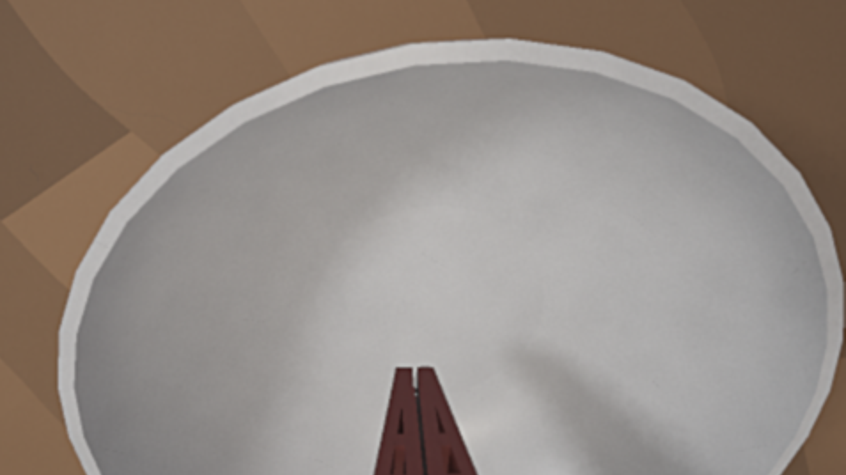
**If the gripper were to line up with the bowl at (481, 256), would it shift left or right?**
Right!

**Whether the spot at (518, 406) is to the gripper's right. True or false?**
true

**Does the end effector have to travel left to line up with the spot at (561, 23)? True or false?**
false

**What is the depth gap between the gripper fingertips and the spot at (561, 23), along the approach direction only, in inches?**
1.8 in ahead.

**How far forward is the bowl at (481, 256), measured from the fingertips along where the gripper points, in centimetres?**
About 3.9 cm.

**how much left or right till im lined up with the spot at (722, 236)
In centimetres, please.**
Roughly 7.1 cm to the right.

